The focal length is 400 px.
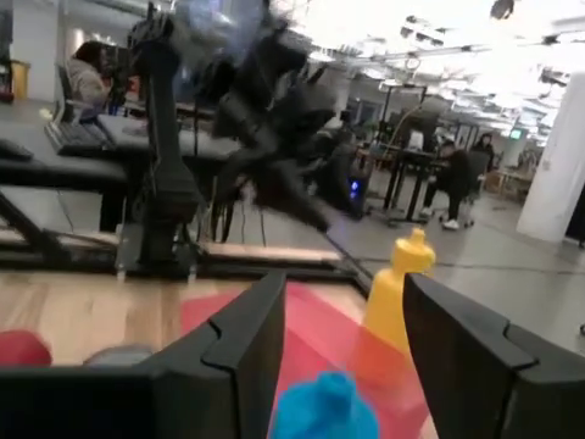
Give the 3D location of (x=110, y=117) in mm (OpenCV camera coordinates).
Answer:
(-613, -343, 1362)

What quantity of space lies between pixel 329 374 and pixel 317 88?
0.295 meters

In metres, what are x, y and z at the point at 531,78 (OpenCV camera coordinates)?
(3.378, -1.983, 5.441)

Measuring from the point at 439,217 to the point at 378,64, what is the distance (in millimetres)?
2359

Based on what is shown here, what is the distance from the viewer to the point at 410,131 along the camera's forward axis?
4.759m

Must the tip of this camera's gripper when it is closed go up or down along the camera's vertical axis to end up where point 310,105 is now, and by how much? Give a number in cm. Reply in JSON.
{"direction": "up", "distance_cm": 13.0}

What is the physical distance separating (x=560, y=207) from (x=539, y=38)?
89.61 inches

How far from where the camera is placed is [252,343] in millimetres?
68

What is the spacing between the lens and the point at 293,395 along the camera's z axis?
177 millimetres

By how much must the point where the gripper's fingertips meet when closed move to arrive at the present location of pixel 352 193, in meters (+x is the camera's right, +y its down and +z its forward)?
(0.054, -0.049, 0.342)

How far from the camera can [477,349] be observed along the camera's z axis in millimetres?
67

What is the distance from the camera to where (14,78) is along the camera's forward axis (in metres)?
4.868

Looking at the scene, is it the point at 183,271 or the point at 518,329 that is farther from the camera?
the point at 183,271

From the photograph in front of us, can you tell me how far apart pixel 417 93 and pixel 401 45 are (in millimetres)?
704

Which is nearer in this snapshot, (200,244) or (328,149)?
(328,149)

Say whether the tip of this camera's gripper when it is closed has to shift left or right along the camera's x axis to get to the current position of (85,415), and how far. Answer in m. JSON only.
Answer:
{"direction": "left", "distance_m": 0.034}

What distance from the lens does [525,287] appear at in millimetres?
3687

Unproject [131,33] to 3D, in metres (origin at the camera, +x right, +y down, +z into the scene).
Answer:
(-0.261, -0.301, 0.653)

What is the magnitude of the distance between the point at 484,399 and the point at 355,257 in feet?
11.803

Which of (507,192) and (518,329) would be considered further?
(507,192)

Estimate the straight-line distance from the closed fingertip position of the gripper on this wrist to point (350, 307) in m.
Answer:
0.594

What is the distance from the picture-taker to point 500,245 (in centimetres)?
500.8

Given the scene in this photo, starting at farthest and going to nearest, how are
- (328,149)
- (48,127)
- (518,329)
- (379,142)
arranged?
(379,142) → (48,127) → (328,149) → (518,329)

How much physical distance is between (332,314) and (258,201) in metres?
0.208

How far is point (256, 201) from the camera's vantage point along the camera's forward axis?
15.78 inches

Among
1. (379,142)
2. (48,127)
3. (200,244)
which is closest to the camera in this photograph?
(200,244)

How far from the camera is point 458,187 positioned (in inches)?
192.97
